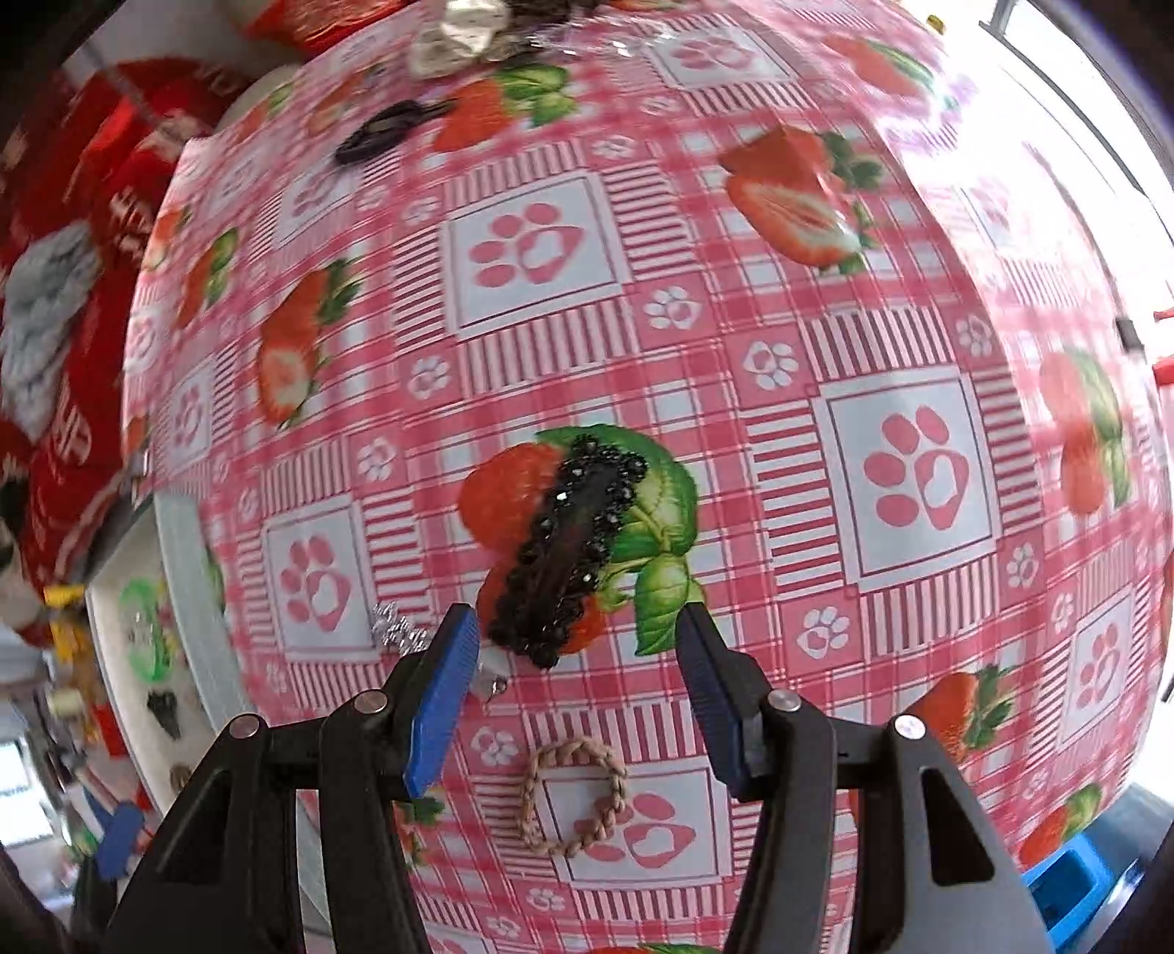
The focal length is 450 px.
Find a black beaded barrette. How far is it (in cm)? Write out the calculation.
Location: (577, 525)
Opposite edges: (518, 653), (614, 447)
Size in pixels = sqrt((614 - 518)^2 + (653 - 447)^2) = 227 px
Actual size ≈ 7.8 cm
Depth = focal length * actual size / size in pixels = 450 * 7.8 / 227 = 15.5 cm
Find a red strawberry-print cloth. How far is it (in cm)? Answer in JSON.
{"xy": [768, 243], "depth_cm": 14.2}
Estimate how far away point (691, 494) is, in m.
0.15
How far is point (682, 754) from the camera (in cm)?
14.2
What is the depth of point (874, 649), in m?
0.13
